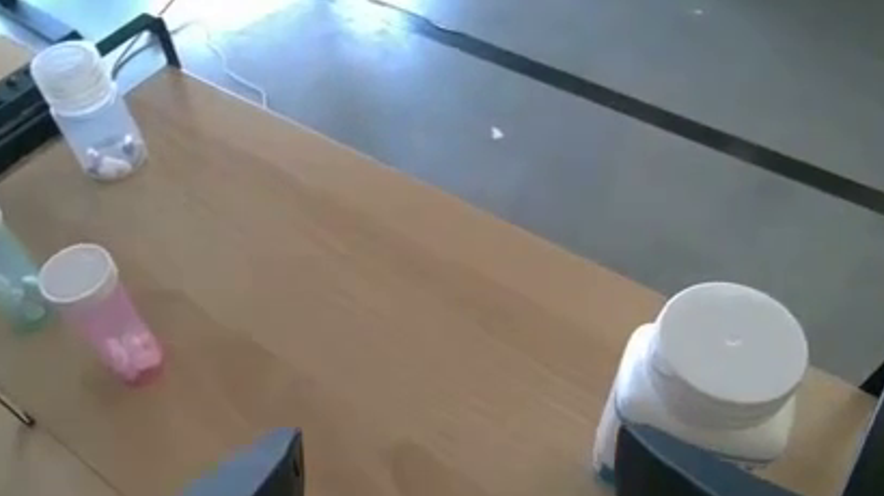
Operator: From the camera's view, which side of the large white bottle near [714, 378] should I push, left or right, to slide it toward the small white bottle near [85, 104]?
Robot: right
Operator: A bar sliding in from the left side of the image would reach which one last, the small white bottle near [85, 104] or the large white bottle near [714, 378]?
Robot: the large white bottle
Operator: In pixel coordinates where y counts downward from the top row, which of the small white bottle near [85, 104] or the large white bottle near [714, 378] has the larger y value?
Robot: the large white bottle
